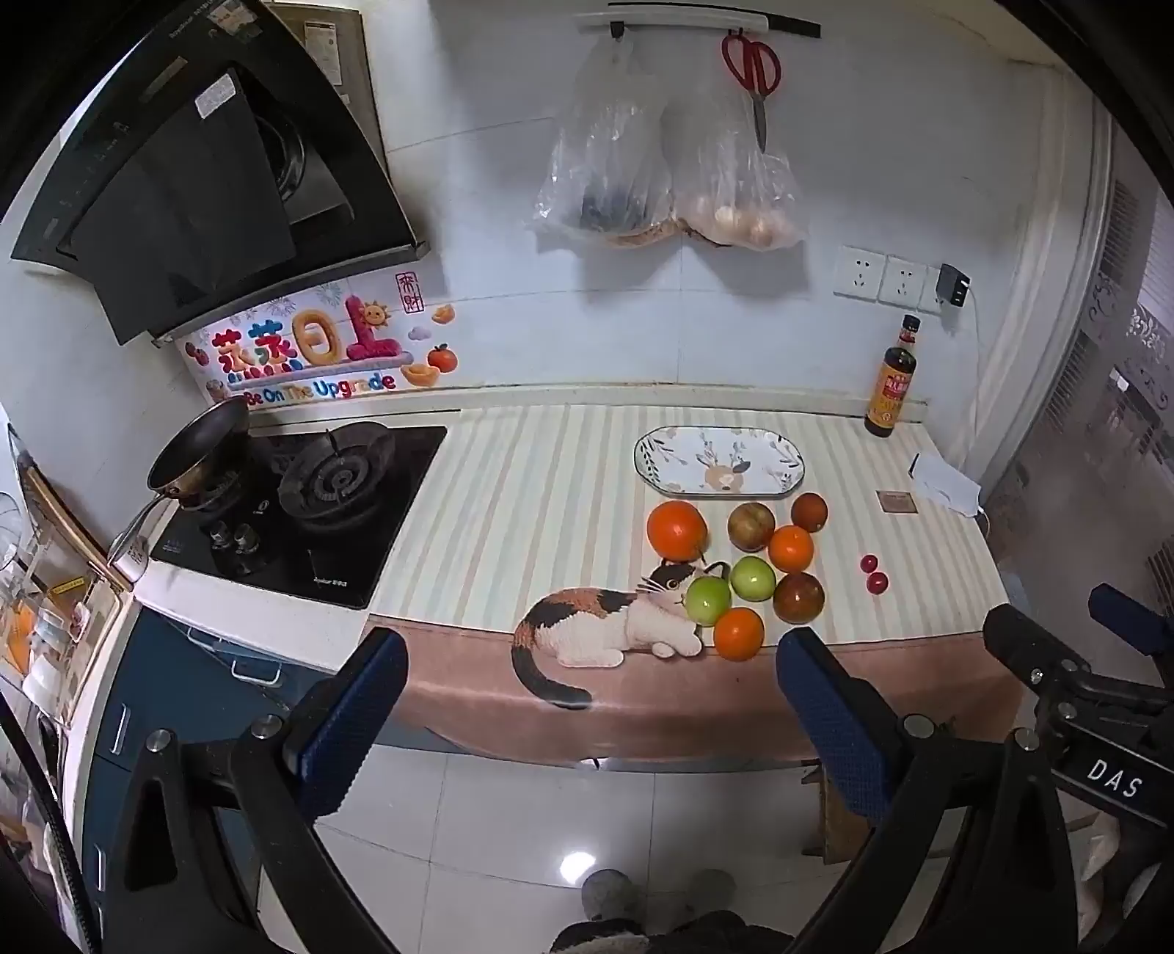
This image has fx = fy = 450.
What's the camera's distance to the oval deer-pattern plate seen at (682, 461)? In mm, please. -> 710
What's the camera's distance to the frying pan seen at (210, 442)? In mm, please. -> 713
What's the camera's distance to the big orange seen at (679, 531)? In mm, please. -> 557
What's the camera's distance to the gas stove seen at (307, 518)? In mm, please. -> 654
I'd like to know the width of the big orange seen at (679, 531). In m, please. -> 0.078
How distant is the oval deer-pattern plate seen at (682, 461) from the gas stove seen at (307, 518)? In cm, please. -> 63.5
